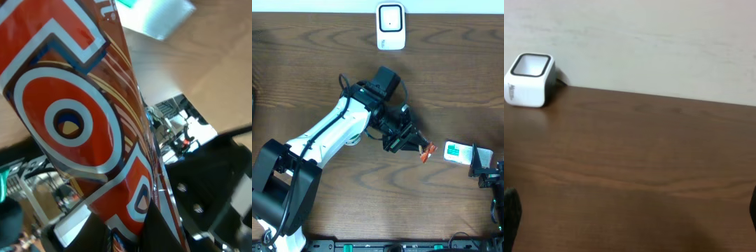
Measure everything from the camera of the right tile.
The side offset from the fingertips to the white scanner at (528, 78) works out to 21.4 cm left.
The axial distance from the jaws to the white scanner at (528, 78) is 38.3 cm.
